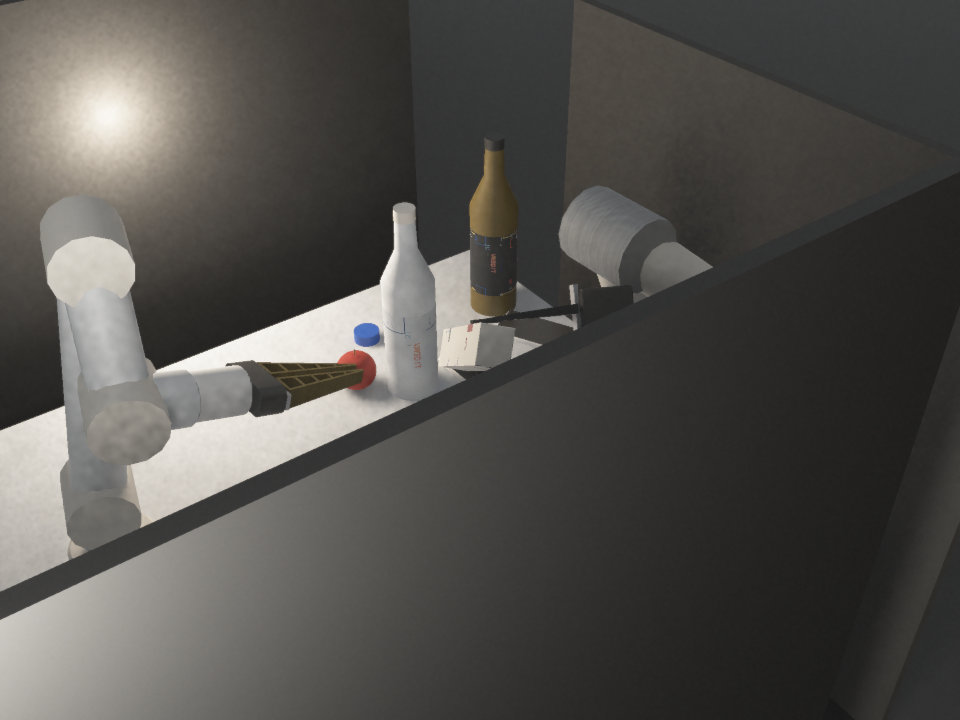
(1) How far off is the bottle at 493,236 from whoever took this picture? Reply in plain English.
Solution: Estimated at 164.3 centimetres.
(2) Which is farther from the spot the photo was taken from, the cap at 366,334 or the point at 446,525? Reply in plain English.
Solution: It would be the cap at 366,334.
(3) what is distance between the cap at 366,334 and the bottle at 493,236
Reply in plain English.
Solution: ~25.1 centimetres
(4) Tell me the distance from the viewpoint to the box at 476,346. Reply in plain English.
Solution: Its depth is about 113.2 centimetres.
